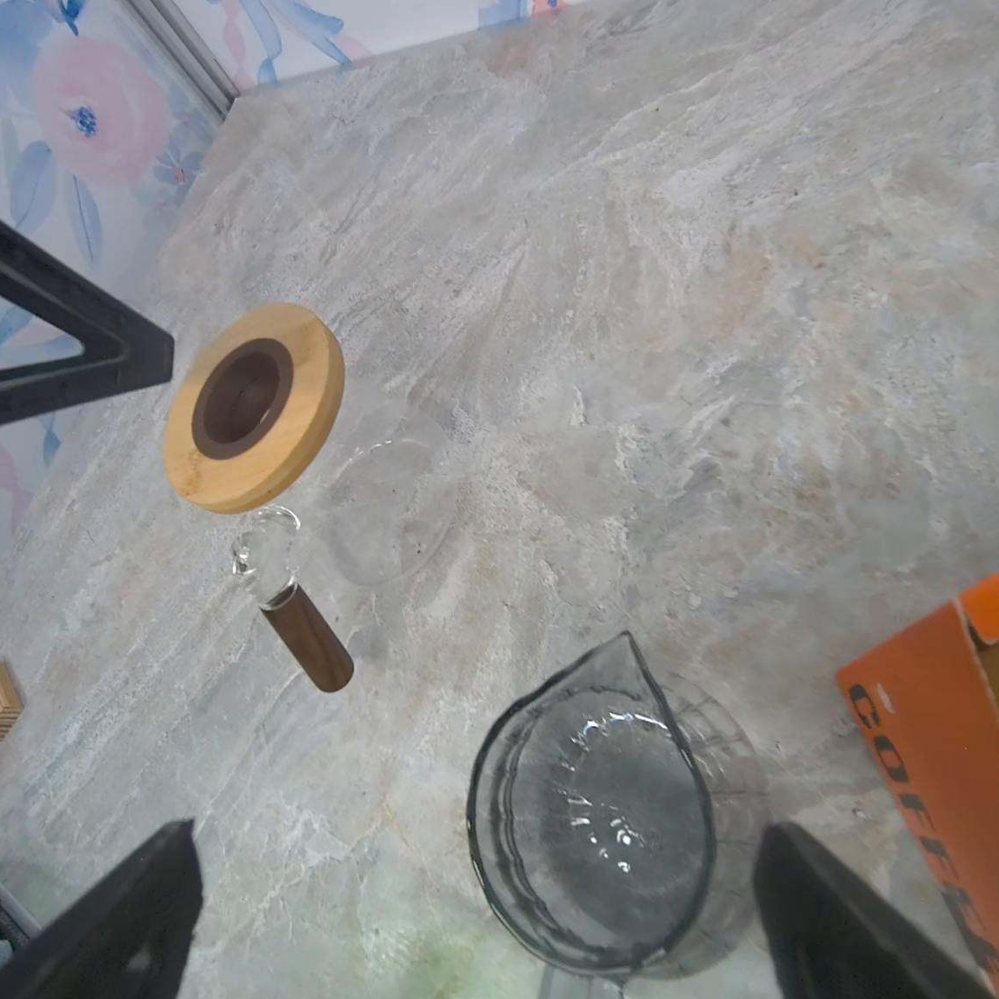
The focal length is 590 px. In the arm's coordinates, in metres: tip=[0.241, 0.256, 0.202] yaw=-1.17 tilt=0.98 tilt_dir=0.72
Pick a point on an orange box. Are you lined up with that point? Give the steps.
Orange box: at (915, 689)
Going straight down, the gripper lands at: (657, 829)
Offset right in the image: about 0.090 m
Offset up in the image: about 0.036 m
Image right, in the arm's axes = (cos(yaw), sin(yaw)) = (cos(-1.17), sin(-1.17)) = (0.390, -0.921)
Image up, in the arm's axes = (-sin(yaw), cos(yaw)) = (0.921, 0.390)
Move = offset right * image right + offset up * image up = 0.090 * (0.390, -0.921) + 0.036 * (0.921, 0.390) = (0.068, -0.069) m
Target = tip + move = (0.241, 0.256) + (0.068, -0.069) = (0.309, 0.187) m
Length of the move = sqrt(0.068^2 + (-0.069)^2) = 0.097 m
Lined up (within 0.02 m)? 0.097 >= 0.02, so no
